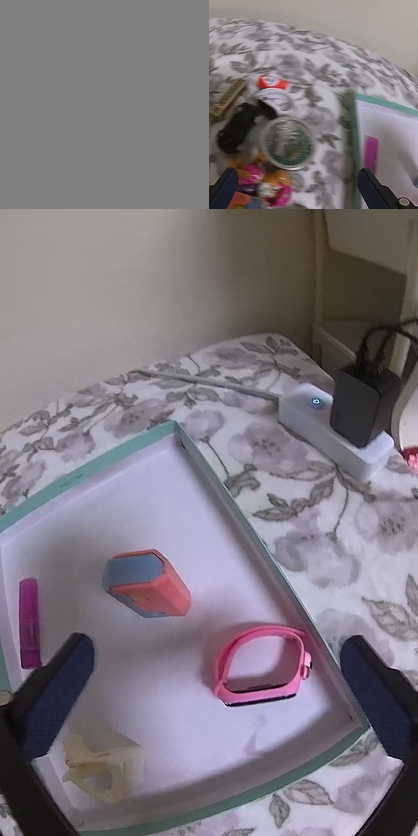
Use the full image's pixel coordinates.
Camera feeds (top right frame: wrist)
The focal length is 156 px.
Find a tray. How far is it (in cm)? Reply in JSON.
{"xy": [398, 138], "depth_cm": 24.4}
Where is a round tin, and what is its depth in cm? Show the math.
Location: (288, 146)
Opposite edges: (264, 127), (310, 159)
Span in the image = sqrt((310 - 264)^2 + (159 - 127)^2) = 56 px
Actual span: about 6.6 cm
Depth = focal length * actual span / span in the image = 156 * 6.6 / 56 = 18.4 cm
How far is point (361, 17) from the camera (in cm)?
31.8
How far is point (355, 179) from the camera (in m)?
0.20
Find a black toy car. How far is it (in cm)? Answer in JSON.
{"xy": [237, 134], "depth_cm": 18.6}
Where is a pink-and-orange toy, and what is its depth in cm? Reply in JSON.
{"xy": [269, 182], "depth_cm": 15.4}
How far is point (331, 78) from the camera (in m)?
0.29
